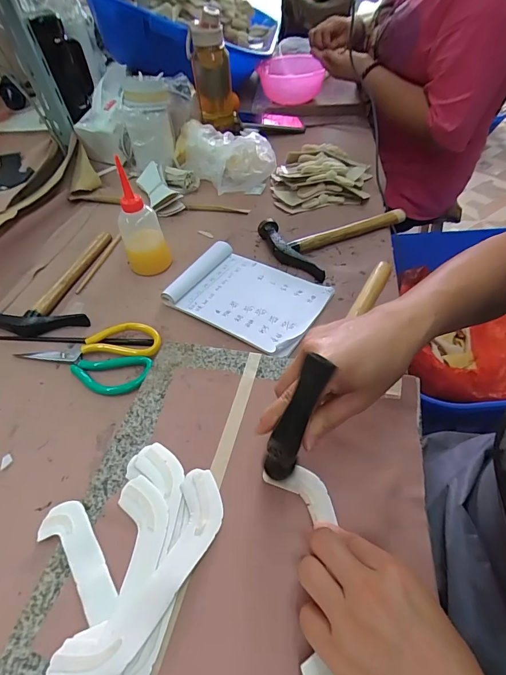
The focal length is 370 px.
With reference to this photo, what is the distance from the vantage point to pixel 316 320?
1.634ft

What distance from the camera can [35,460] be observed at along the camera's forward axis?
396mm

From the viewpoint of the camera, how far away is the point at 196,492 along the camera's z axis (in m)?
0.33

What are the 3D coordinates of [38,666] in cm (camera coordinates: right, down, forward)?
(-15.3, 23.3, 26.5)

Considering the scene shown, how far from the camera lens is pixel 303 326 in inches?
19.29

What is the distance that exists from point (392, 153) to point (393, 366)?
2.744ft

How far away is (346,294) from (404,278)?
0.57m

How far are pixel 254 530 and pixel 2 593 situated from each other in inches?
8.70

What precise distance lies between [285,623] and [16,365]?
0.43m

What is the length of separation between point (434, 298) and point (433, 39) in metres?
0.78

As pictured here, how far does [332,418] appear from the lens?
28.7cm

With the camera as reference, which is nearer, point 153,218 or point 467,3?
point 153,218

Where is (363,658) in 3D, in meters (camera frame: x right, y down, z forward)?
(0.063, 0.184, 0.214)

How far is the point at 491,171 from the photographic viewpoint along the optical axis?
2.28 m

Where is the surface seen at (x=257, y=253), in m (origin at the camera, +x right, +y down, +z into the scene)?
(0.007, -0.138, 0.614)

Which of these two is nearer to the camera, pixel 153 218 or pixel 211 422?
pixel 211 422

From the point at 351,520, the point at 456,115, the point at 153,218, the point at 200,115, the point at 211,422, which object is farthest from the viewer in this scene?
the point at 200,115

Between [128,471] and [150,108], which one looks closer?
[128,471]

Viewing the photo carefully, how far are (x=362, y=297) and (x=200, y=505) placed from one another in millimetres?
244

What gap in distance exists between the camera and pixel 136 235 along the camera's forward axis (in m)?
0.56

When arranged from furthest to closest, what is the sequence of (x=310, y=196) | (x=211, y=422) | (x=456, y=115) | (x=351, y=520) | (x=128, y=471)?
(x=456, y=115) > (x=310, y=196) > (x=211, y=422) > (x=128, y=471) > (x=351, y=520)

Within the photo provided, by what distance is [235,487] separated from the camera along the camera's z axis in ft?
1.10

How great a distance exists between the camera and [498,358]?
76.9 centimetres
